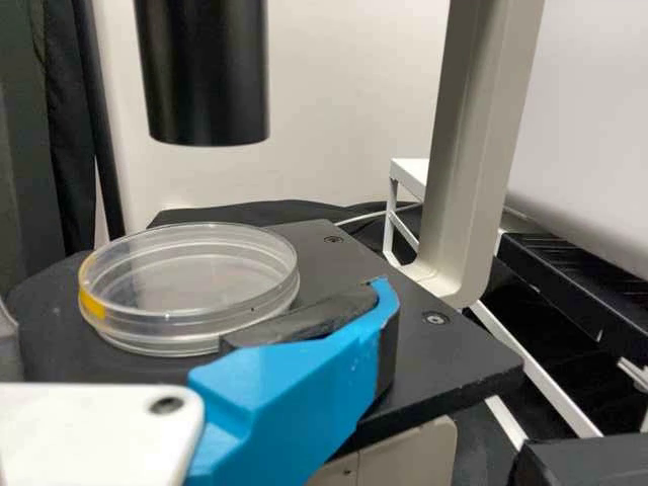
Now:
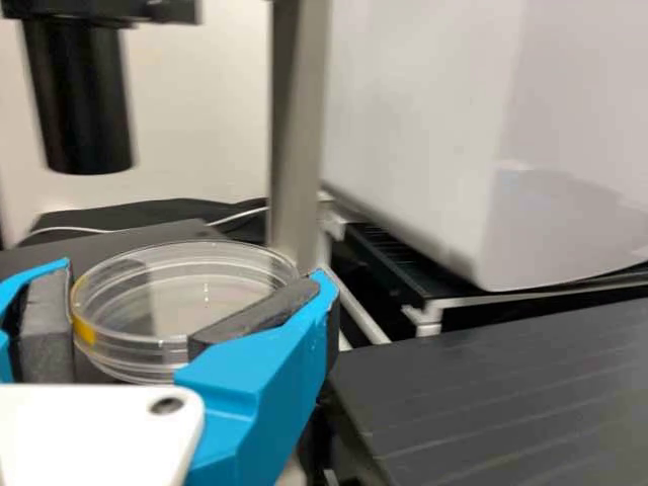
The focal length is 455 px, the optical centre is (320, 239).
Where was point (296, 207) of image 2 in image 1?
[473, 210]
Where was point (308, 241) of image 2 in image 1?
[485, 259]
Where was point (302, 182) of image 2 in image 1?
[485, 174]
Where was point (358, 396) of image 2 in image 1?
out of view
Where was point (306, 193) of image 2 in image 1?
[489, 191]
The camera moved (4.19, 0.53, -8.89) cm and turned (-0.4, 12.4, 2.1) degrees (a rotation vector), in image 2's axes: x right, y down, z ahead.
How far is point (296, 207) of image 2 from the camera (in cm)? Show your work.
Match in image 1: (473, 210)
Lens distortion: small
Without the rotation = (473, 210) rotated by (0.4, -12.4, -2.1) degrees = (368, 205)
Disparity in x = 368 - 296 = 72 px
Pixels from centre = 368 - 320 = 48 px
Depth = (focal length * move right - pixels from centre * move ahead) / disparity = (455 * 4.19 - 48 * (-8.89)) / 72 = (1906.45 - (-426.72)) / 72 = 2333.17 / 72 = 32.4 cm
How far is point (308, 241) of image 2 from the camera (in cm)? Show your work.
Match in image 1: (485, 259)
Lens distortion: small
Without the rotation = (485, 259) rotated by (0.4, -12.4, -2.1) degrees = (381, 251)
Disparity in x = 381 - 308 = 73 px
Pixels from centre = 381 - 320 = 61 px
Depth = (focal length * move right - pixels from centre * move ahead) / disparity = (455 * 4.19 - 61 * (-8.89)) / 73 = (1906.45 - (-542.29)) / 73 = 2448.74 / 73 = 33.5 cm
